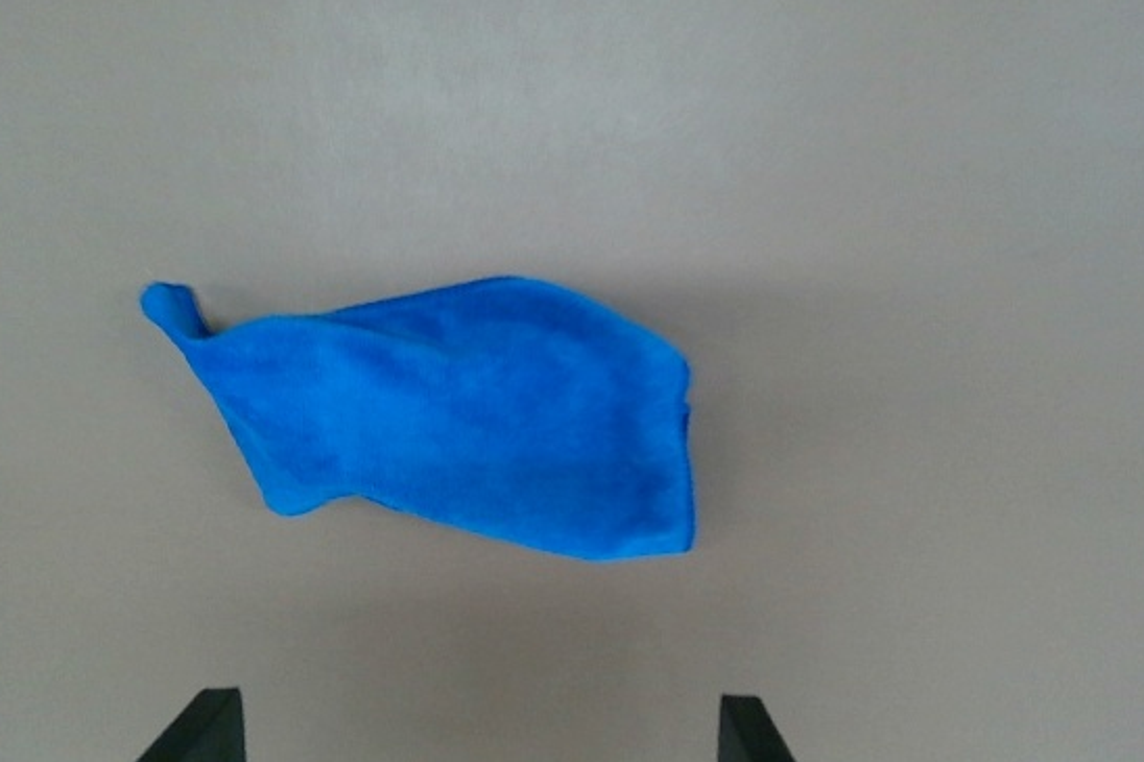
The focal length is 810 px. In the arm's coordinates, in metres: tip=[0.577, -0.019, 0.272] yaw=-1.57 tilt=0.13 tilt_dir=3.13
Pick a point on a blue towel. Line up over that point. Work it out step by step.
Blue towel: at (502, 408)
Spot straight below the gripper: (516, 404)
Error right in the picture: about -0.007 m
Error up in the picture: about -0.002 m
Picture right, in the arm's axes = (cos(yaw), sin(yaw)) = (cos(-1.57), sin(-1.57)) = (0.001, -1.000)
Picture up, in the arm's axes = (-sin(yaw), cos(yaw)) = (1.000, 0.001)
Move = error right * picture right + error up * picture up = -0.007 * (0.001, -1.000) + (-0.002) * (1.000, 0.001) = (-0.002, 0.007) m
Goal = tip + move = (0.577, -0.019) + (-0.002, 0.007) = (0.575, -0.012) m
Length of the move = sqrt((-0.002)^2 + 0.007^2) = 0.007 m
Lined up before moving (within 0.02 m)? 0.007 < 0.02, so yes
